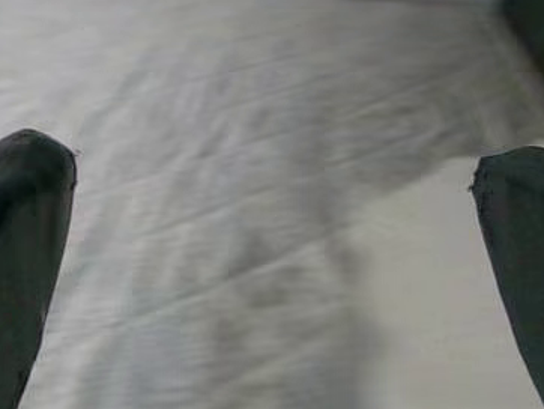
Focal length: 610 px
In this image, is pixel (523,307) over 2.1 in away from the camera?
Yes.

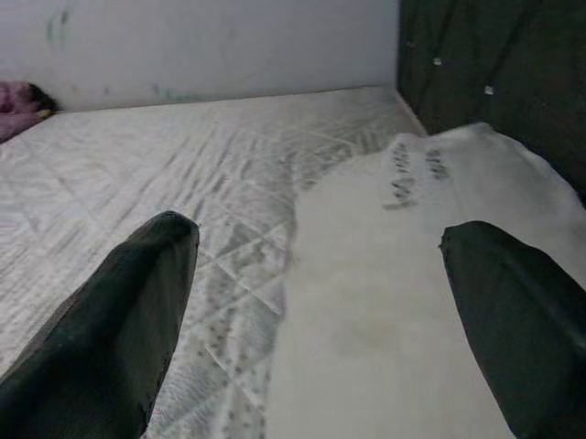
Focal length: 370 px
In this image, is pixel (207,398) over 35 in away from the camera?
No.

